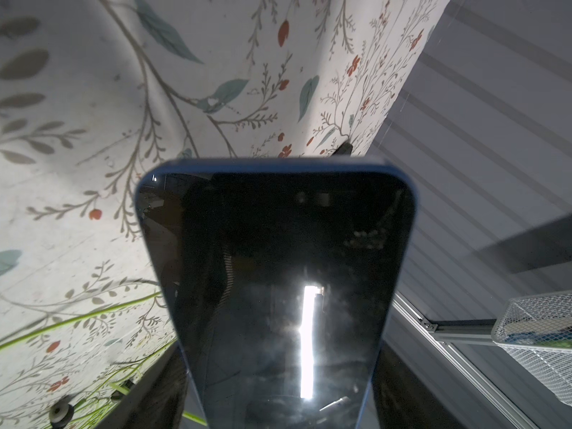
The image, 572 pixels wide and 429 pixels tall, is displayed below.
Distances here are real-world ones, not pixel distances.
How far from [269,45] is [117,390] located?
0.374m

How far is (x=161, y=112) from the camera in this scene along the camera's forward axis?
0.093 m

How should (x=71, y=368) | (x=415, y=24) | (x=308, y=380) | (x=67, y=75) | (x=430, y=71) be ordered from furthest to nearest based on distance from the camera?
1. (x=430, y=71)
2. (x=415, y=24)
3. (x=71, y=368)
4. (x=308, y=380)
5. (x=67, y=75)

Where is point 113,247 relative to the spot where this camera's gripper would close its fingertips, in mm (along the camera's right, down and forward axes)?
(-86, -35, 26)

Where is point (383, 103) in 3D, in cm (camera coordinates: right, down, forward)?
(12.9, -13.8, 32.6)

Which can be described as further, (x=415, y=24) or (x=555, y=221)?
(x=555, y=221)

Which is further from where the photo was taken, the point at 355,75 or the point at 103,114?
the point at 355,75

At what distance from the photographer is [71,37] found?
0.196 ft

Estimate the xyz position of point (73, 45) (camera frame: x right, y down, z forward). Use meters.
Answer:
(-0.056, -0.042, 0.061)

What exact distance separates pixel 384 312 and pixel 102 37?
0.360 feet

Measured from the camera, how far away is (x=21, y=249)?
0.281 feet

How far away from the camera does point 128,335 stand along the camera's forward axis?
0.207 m

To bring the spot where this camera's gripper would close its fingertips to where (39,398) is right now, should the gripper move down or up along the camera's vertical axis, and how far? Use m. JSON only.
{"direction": "down", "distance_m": 0.072}

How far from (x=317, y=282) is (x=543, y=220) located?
0.469 meters

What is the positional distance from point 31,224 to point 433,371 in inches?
38.10

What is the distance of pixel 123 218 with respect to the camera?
114mm

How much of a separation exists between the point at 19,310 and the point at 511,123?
0.489 metres

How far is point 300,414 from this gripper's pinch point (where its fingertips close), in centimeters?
3.3

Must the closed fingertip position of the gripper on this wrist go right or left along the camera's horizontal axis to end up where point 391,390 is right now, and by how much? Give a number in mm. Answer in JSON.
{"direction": "right", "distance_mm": 37}

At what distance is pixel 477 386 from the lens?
0.724m

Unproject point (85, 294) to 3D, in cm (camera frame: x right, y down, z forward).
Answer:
(-11.1, 4.1, 12.8)

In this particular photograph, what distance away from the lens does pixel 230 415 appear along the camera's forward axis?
103 millimetres

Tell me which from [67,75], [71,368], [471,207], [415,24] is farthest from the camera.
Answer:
[471,207]

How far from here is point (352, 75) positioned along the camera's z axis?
20.1cm

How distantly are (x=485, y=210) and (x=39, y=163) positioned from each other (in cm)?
53.9

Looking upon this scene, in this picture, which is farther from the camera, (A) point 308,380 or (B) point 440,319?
(B) point 440,319

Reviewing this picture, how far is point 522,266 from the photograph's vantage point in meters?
0.433
